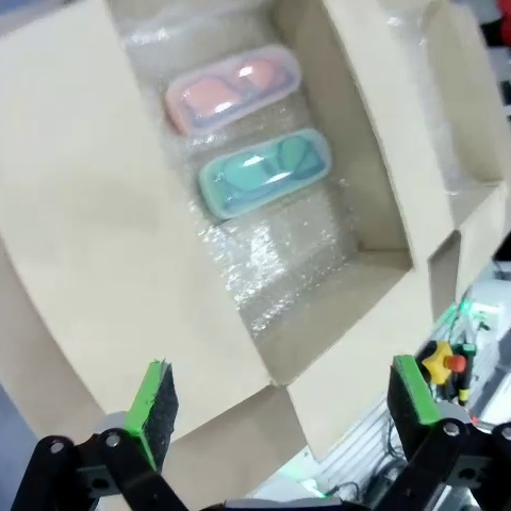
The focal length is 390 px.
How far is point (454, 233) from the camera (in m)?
0.489
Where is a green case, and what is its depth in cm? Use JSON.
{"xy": [265, 172], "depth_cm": 38.7}
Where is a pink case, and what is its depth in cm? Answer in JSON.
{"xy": [234, 87], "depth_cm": 38.3}
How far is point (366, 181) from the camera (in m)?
0.454
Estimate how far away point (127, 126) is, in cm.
24.7
